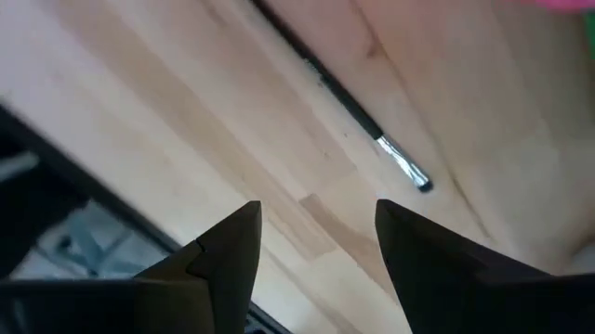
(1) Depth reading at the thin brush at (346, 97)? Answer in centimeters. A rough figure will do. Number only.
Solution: 15
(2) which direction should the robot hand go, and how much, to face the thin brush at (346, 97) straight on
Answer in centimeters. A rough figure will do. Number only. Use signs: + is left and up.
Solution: [-1, +3]
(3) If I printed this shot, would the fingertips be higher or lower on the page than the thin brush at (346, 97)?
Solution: lower
